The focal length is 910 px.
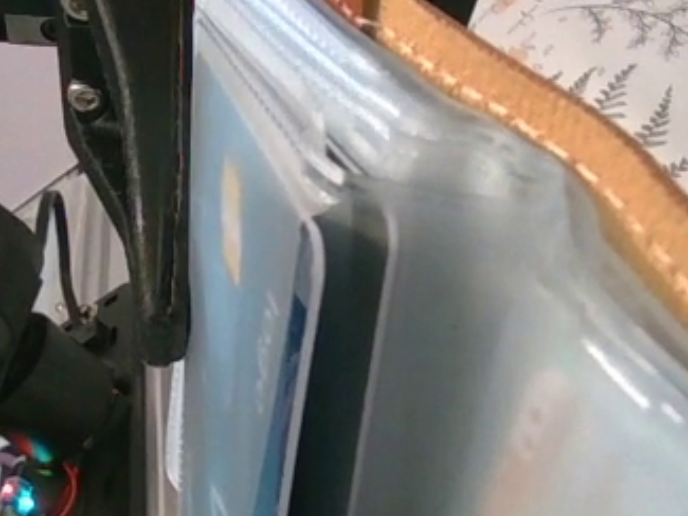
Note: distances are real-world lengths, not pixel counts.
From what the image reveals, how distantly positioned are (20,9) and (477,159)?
0.14 m

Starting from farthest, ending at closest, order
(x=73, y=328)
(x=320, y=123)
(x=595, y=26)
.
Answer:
(x=73, y=328) → (x=595, y=26) → (x=320, y=123)

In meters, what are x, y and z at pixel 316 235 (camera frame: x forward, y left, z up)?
(0.074, 0.002, 0.002)

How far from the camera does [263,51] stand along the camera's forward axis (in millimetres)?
88

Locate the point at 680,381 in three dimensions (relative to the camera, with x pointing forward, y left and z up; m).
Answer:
(0.062, -0.022, -0.008)

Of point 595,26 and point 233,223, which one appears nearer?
point 233,223

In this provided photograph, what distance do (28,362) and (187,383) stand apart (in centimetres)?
31.8

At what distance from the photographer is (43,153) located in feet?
2.35

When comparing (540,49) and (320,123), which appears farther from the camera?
(540,49)

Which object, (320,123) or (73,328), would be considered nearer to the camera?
(320,123)

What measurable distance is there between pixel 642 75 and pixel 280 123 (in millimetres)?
380

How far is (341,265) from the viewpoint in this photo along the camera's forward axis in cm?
7.8

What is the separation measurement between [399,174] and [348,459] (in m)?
0.03

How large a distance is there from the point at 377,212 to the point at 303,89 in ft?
0.04

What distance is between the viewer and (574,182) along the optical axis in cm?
6.5

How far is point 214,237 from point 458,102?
4.2 centimetres

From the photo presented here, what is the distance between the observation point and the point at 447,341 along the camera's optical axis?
0.246ft

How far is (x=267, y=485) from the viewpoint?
0.289 ft

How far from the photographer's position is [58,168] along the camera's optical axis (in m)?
0.73

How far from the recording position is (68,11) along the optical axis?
6.34 inches

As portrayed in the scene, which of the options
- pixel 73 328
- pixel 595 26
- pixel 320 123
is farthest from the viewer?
pixel 73 328

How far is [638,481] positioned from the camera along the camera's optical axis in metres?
0.06

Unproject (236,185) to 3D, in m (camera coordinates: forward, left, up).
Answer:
(0.093, 0.011, 0.007)
